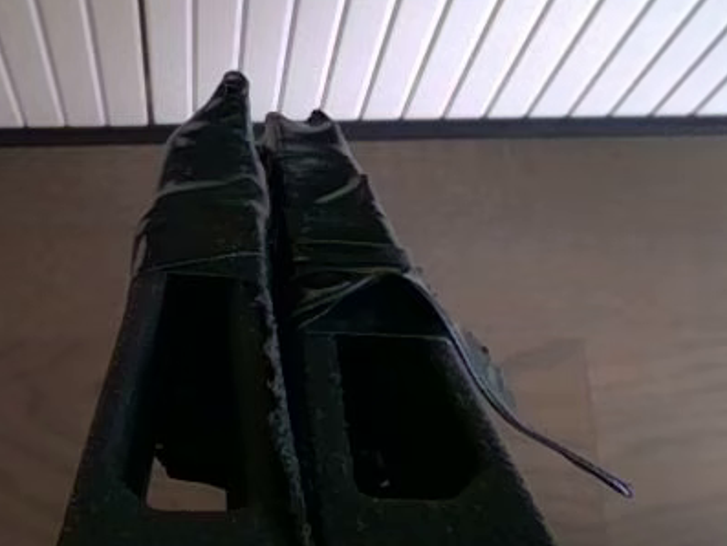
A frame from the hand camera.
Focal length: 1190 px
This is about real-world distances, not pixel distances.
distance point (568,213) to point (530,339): 105 mm
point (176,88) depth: 639 mm
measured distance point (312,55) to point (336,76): 30 mm
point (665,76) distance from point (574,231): 234 mm
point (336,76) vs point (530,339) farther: Point (530,339)
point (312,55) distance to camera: 613 mm
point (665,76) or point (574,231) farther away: Point (574,231)
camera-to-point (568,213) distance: 892 mm
